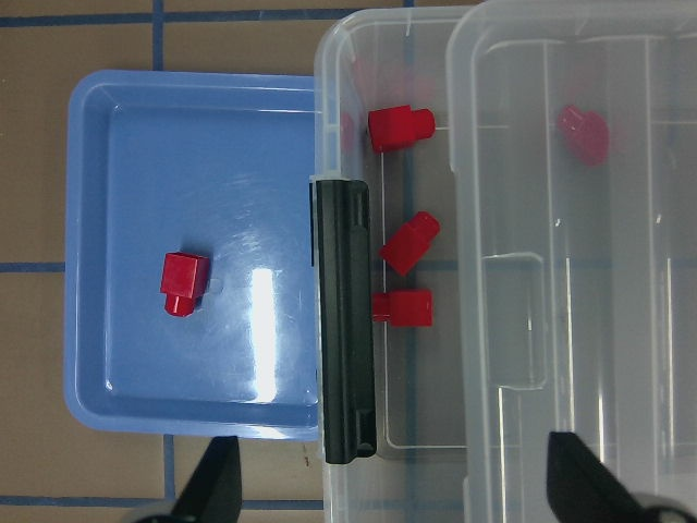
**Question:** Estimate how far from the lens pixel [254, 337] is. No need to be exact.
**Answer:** 492 mm

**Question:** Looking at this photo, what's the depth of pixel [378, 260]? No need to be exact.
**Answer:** 477 mm

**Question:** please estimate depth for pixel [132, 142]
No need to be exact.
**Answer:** 487 mm

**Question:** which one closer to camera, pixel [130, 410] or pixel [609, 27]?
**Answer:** pixel [609, 27]

